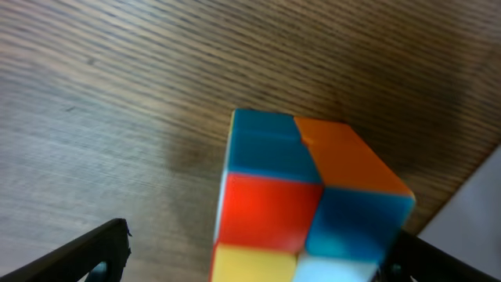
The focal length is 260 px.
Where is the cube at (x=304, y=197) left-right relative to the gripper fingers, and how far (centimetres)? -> right by 1.5
